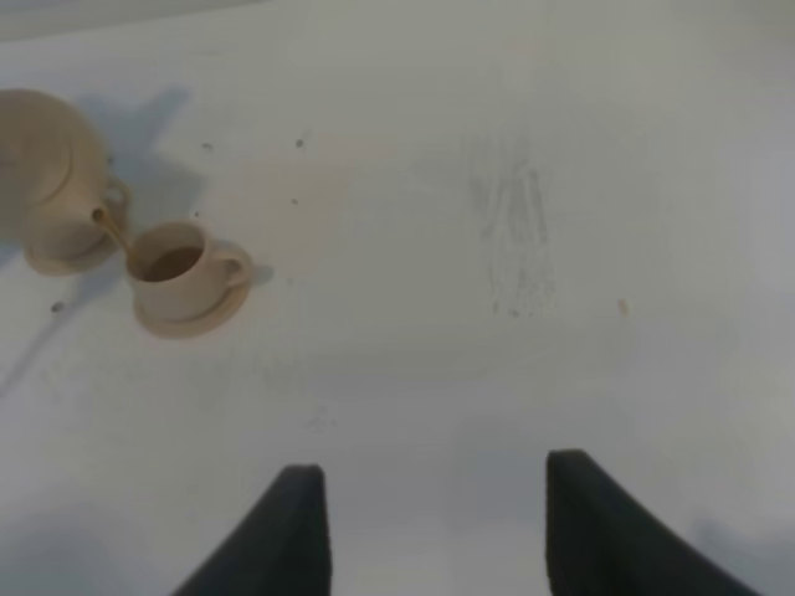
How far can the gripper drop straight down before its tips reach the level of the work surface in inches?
9.1 in
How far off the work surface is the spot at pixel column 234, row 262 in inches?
0.8 in
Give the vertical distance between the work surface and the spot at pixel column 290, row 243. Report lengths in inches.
0.0 in
